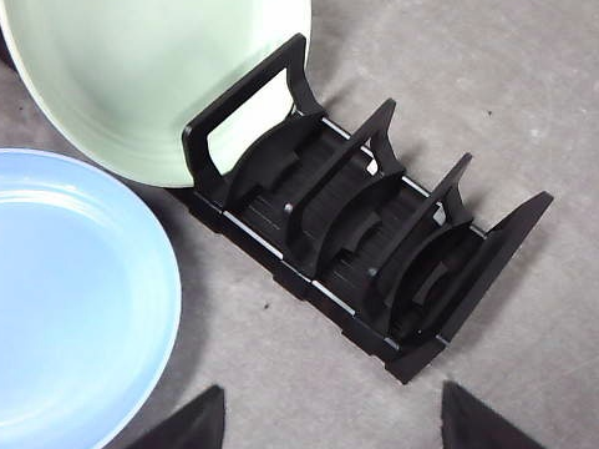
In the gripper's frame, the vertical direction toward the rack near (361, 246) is down.
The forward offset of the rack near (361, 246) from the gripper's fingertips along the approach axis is 24.4 cm.
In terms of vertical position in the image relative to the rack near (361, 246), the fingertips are further down.
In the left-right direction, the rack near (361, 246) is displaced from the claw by 1.9 cm right.
